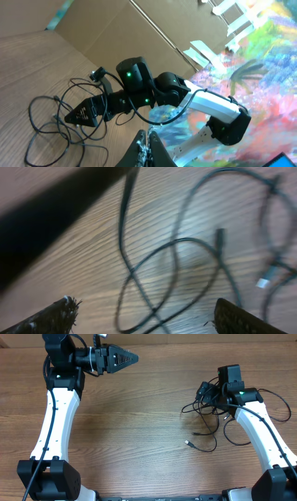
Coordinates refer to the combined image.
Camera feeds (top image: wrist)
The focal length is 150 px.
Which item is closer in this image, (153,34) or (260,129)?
(153,34)

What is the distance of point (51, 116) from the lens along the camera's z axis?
20.20 inches

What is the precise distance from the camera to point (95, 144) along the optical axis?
0.569m

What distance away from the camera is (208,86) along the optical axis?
105.8 cm

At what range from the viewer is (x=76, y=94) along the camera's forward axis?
675 millimetres

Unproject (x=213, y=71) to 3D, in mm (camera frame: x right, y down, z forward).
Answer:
(430, -81, 1006)

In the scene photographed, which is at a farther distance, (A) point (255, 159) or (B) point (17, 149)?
(A) point (255, 159)

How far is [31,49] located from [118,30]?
43.9 centimetres

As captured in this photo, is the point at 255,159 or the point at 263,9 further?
the point at 255,159

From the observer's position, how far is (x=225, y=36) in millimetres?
900

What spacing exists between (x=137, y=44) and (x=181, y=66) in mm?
314

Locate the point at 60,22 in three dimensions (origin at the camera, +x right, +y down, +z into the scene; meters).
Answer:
(-0.510, -0.353, 0.861)

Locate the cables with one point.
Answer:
(55, 125)

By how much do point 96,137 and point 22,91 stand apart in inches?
11.94

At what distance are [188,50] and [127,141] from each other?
0.632m

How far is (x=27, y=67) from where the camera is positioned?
0.574 m

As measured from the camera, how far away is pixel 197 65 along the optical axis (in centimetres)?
97.8

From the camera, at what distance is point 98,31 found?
0.883 metres
